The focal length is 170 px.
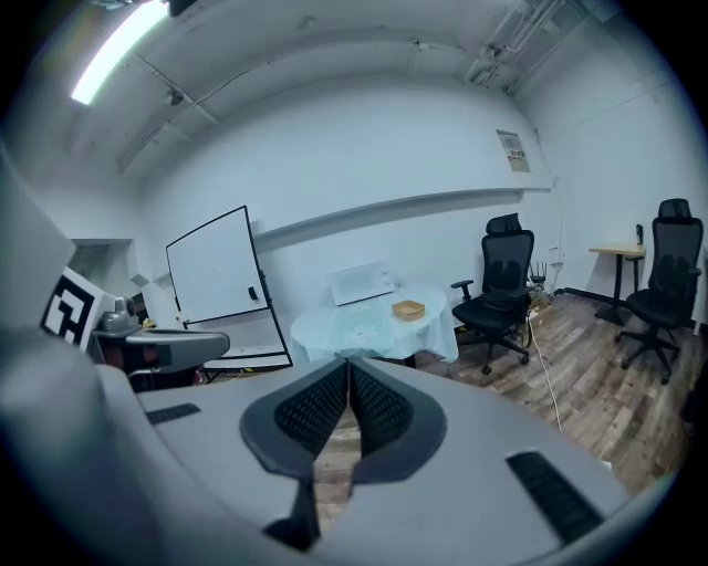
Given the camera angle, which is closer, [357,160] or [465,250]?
[357,160]

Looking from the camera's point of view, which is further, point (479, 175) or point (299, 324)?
point (479, 175)

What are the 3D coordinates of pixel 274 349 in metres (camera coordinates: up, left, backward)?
(-0.757, 0.854, -1.641)

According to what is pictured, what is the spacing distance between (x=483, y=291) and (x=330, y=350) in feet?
5.063

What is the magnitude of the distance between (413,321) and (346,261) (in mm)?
968

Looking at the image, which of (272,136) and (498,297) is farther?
(272,136)

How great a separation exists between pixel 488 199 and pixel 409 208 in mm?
944

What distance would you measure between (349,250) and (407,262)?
1.843ft

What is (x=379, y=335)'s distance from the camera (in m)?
0.653

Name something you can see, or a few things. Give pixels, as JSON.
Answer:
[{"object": "container", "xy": [409, 310]}]

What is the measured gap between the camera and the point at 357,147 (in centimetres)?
124.9

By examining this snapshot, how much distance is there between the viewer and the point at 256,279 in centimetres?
126.7

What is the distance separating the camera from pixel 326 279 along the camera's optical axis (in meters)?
1.564

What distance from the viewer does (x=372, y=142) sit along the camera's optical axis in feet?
4.059

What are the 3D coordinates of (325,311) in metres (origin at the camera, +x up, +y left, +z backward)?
(-0.220, 0.197, -1.164)

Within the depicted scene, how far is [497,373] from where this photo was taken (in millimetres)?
954

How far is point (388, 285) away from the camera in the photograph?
1.201m

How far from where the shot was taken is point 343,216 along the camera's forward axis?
1.483m
